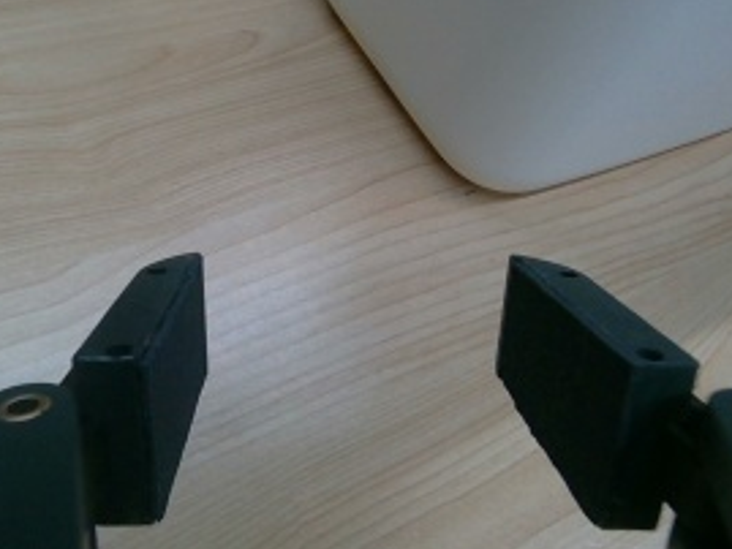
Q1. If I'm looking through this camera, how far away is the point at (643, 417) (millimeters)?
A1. 75

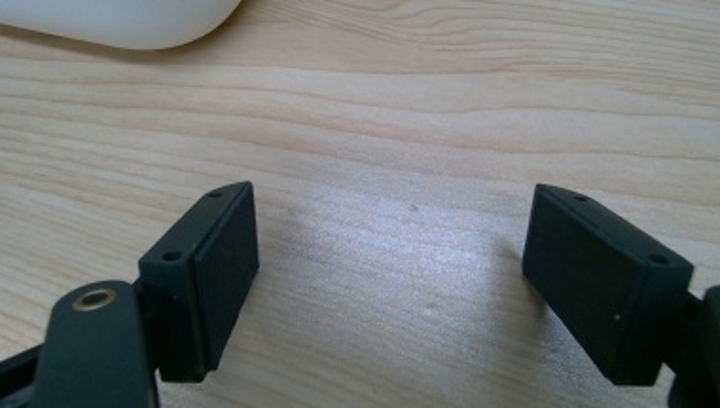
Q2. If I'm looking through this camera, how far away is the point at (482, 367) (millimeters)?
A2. 103

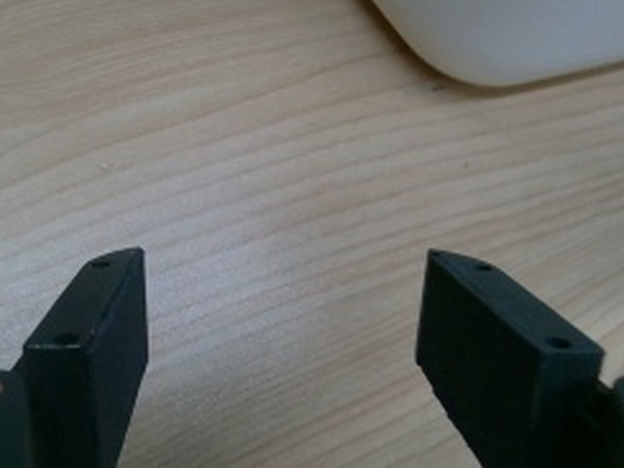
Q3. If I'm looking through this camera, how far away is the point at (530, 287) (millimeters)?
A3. 170

